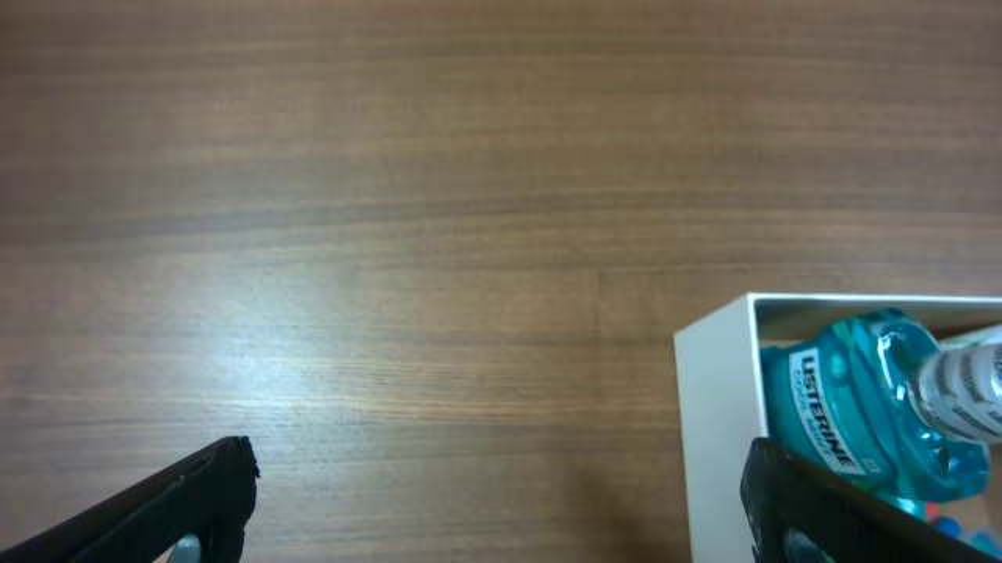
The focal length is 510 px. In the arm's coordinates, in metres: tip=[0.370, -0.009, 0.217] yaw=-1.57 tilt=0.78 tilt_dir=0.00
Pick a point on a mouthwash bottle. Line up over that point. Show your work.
Mouthwash bottle: at (882, 404)
Going straight down, the gripper lands at: (496, 456)
Error right in the picture ≈ 0.150 m
Error up in the picture ≈ 0.021 m
Picture right, in the arm's axes = (cos(yaw), sin(yaw)) = (cos(-1.57), sin(-1.57)) = (0.001, -1.000)
Picture up, in the arm's axes = (-sin(yaw), cos(yaw)) = (1.000, 0.001)
Move = error right * picture right + error up * picture up = 0.150 * (0.001, -1.000) + 0.021 * (1.000, 0.001) = (0.021, -0.150) m
New position = tip + move = (0.370, -0.009) + (0.021, -0.150) = (0.391, -0.159) m
Distance to move = sqrt(0.021^2 + (-0.150)^2) = 0.151 m
Lined up before moving (within 0.02 m)? 0.151 >= 0.02, so no
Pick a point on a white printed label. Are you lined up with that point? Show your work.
White printed label: at (805, 377)
Going straight down, the gripper lands at: (496, 456)
Error right in the picture ≈ 0.141 m
Error up in the picture ≈ 0.036 m
Picture right, in the arm's axes = (cos(yaw), sin(yaw)) = (cos(-1.57), sin(-1.57)) = (0.001, -1.000)
Picture up, in the arm's axes = (-sin(yaw), cos(yaw)) = (1.000, 0.001)
Move = error right * picture right + error up * picture up = 0.141 * (0.001, -1.000) + 0.036 * (1.000, 0.001) = (0.036, -0.141) m
New position = tip + move = (0.370, -0.009) + (0.036, -0.141) = (0.406, -0.150) m
Distance to move = sqrt(0.036^2 + (-0.141)^2) = 0.146 m
Lined up (within 0.02 m)? 0.146 >= 0.02, so no
